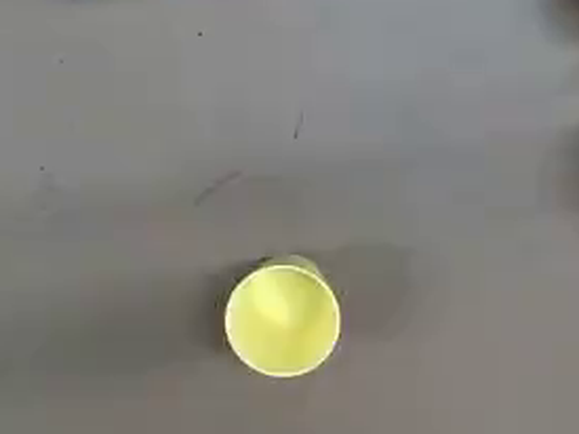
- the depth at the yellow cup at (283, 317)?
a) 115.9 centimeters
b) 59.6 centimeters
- b
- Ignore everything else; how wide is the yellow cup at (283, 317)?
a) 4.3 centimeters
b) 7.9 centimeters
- b
